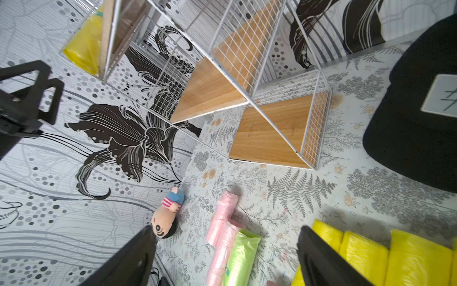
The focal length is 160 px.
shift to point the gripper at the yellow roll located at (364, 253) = Right 0.190 m / down 0.139 m.
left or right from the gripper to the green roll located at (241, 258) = Right.
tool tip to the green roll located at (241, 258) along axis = 0.145 m.
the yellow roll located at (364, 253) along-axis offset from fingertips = 0.074 m.
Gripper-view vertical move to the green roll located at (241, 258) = Down.
